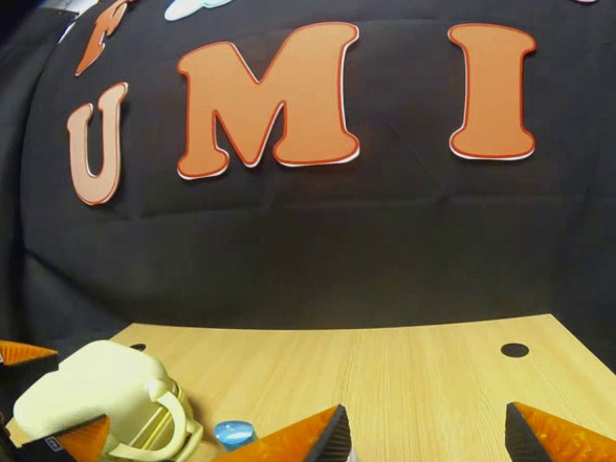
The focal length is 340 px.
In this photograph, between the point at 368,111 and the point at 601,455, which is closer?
the point at 601,455

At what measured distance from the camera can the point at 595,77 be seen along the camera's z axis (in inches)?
16.97

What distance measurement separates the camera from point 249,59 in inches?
22.46

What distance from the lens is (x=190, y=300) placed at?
0.772 meters

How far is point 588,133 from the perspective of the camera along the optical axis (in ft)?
1.538

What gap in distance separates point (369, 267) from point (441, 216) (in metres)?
0.181

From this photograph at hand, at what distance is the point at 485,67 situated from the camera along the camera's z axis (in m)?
0.488

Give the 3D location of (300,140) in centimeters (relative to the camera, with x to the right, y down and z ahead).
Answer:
(-2.2, -18.3, 59.6)

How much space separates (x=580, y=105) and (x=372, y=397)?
2.391 ft

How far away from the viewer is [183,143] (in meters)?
0.647

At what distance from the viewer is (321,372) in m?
0.563

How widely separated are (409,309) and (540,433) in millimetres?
607

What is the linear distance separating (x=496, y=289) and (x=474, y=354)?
17.6 centimetres

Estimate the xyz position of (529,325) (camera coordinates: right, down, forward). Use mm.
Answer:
(463, 229, 580)

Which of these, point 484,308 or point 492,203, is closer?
point 492,203

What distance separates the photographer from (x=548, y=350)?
1.537 feet

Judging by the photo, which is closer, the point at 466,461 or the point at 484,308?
the point at 466,461

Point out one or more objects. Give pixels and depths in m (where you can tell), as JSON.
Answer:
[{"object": "suitcase", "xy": [95, 382]}, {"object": "table", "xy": [427, 378], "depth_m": 0.484}]
